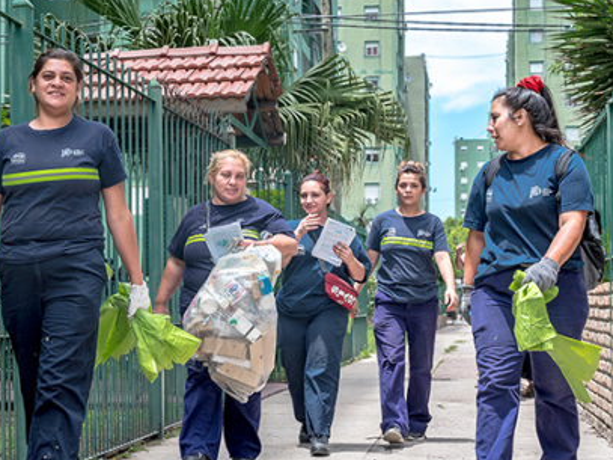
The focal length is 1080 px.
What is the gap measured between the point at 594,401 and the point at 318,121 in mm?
7388

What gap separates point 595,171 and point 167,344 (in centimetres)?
462

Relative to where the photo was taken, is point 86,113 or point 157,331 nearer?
point 157,331

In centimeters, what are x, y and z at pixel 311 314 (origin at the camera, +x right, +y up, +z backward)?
(3, -53, -678)

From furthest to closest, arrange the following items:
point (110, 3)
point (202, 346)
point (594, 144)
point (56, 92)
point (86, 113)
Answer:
point (110, 3) > point (594, 144) > point (86, 113) > point (202, 346) > point (56, 92)

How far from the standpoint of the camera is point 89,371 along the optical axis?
472 cm

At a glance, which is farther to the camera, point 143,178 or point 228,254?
point 143,178

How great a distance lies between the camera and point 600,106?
36.0 ft

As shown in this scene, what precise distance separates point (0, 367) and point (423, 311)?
3200 millimetres

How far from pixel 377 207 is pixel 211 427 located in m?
71.4

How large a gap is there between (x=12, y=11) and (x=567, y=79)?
285 inches

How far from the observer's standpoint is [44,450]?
14.7 feet

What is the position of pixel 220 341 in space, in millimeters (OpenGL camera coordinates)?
(-442, -574, -5532)

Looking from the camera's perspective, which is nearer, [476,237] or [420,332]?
[476,237]

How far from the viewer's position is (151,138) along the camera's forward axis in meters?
7.14

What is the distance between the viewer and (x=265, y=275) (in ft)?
18.4

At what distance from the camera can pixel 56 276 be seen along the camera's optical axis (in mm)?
4544

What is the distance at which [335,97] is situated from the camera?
1533 cm

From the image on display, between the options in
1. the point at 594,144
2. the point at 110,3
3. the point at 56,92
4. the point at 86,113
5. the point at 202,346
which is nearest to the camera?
the point at 56,92

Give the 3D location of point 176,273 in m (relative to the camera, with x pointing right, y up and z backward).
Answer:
(-0.73, -0.25, -6.08)

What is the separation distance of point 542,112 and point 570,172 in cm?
39

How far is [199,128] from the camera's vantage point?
8269mm

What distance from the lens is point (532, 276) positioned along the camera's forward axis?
472 centimetres
